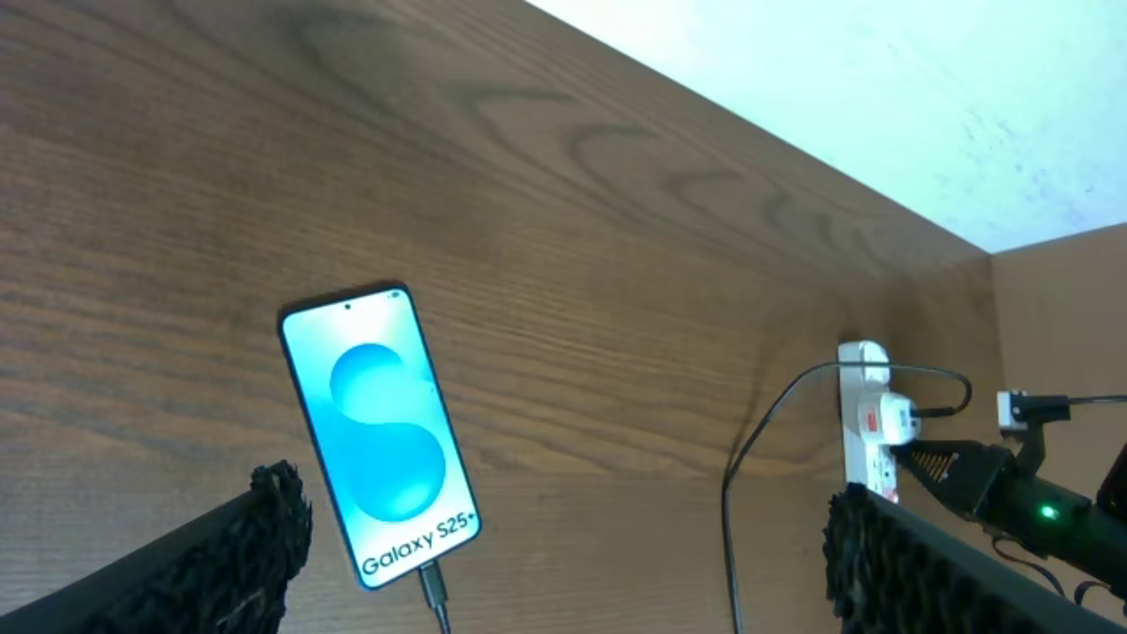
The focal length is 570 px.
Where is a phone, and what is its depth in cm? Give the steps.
Position in the image: (349, 331)
Endpoints: (338, 293), (422, 562)
Apparent span = √((422 - 338)² + (562 - 293)²) = 282 px
Physical span ≈ 15.9 cm
Distance = focal length · physical span / apparent span = 570 · 15.9 / 282 = 32.1 cm
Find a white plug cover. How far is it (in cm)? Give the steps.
Position in the image: (890, 428)
Endpoints: (860, 419), (916, 419)
Apparent span = 916 - 860 = 56 px
Physical span ≈ 5.4 cm
Distance = focal length · physical span / apparent span = 570 · 5.4 / 56 = 55.0 cm
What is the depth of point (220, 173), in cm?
30.2
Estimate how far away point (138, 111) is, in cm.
28.5
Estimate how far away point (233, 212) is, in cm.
30.2
